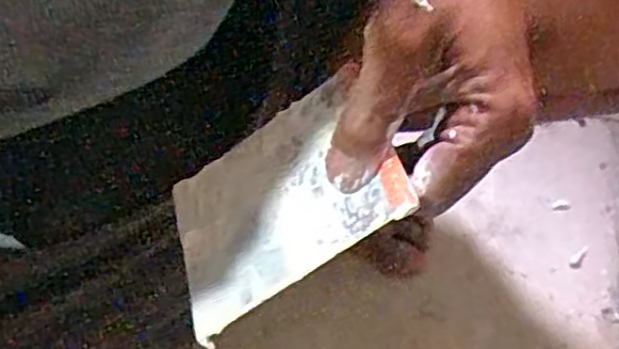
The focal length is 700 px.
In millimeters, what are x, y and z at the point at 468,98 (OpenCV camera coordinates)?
(57, -27, 248)

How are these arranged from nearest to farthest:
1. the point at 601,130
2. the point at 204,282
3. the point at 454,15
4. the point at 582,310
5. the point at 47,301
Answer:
the point at 454,15, the point at 204,282, the point at 47,301, the point at 582,310, the point at 601,130

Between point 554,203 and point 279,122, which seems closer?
point 279,122

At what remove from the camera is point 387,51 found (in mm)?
247

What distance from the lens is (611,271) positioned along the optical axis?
1.825ft

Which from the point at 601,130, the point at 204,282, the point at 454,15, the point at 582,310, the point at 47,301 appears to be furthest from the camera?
the point at 601,130

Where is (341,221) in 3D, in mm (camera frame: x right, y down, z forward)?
(12, 18, 261)

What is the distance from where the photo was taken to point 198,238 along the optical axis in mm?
301

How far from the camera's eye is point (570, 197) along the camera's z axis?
0.590 metres

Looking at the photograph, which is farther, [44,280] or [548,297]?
[548,297]

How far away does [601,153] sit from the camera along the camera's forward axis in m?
0.608

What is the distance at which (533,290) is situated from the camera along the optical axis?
1.816 ft

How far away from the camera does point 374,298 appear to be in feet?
1.797

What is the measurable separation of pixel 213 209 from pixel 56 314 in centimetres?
18.7

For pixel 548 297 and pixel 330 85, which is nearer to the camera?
pixel 330 85

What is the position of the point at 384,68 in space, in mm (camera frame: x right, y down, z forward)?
(26, -37, 247)

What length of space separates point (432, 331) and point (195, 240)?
288mm

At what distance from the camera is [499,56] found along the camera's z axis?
0.808 feet

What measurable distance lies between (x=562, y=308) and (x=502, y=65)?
0.359 metres

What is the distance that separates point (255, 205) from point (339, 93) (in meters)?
0.058

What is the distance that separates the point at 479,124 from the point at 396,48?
0.132 ft

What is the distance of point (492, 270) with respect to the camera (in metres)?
0.552
